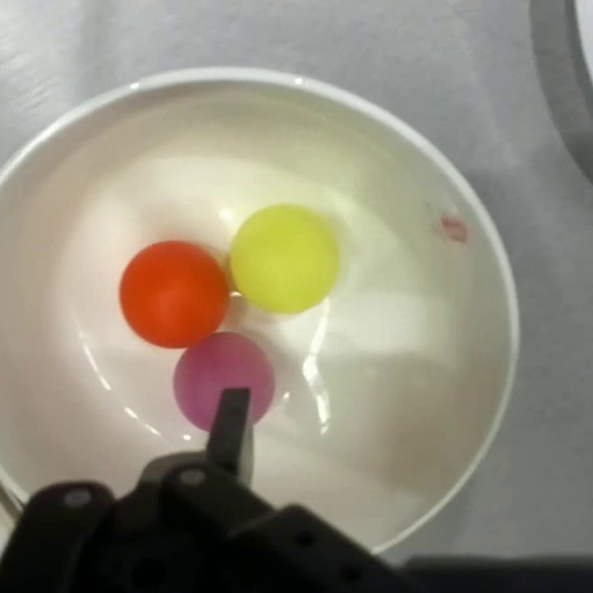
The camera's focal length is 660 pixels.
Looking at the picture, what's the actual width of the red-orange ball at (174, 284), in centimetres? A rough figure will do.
4 centimetres.
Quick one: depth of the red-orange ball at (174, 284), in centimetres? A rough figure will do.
23 centimetres.
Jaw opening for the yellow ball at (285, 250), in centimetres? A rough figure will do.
4 centimetres.
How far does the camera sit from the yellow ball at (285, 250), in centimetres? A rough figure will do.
22 centimetres.
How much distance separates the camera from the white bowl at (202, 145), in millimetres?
230 millimetres.
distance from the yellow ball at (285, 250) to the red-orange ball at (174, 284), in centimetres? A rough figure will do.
4 centimetres.
